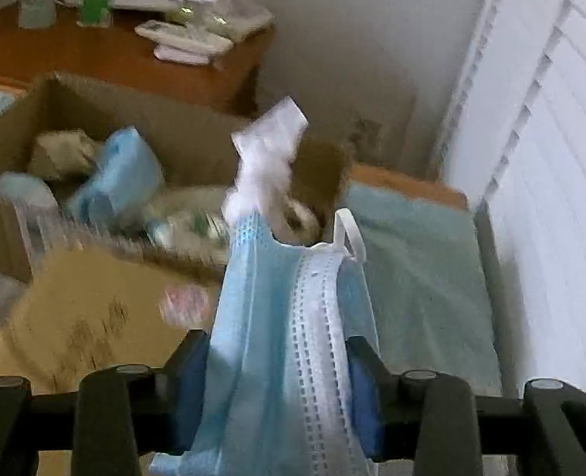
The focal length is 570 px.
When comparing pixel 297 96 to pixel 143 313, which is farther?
pixel 297 96

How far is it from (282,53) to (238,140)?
671 mm

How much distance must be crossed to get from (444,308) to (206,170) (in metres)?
0.19

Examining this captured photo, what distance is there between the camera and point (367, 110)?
1.03 metres

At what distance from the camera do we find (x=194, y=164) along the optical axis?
0.40 meters

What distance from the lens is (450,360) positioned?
1.103 ft

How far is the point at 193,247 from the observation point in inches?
12.56

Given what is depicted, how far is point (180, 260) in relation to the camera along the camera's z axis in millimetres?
277

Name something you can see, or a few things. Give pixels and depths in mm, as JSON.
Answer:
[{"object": "blue mask", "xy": [275, 348], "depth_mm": 134}]

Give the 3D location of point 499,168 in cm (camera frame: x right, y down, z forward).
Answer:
(18.8, -6.2, 49.7)

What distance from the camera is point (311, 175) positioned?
39.0 cm

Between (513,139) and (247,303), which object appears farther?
(513,139)

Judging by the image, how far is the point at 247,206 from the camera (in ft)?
1.10

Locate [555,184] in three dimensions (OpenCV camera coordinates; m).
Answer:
(0.182, -0.036, 0.370)

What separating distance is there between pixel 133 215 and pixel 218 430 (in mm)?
254

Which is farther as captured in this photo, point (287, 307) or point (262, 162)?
point (262, 162)

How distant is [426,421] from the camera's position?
8.1 centimetres
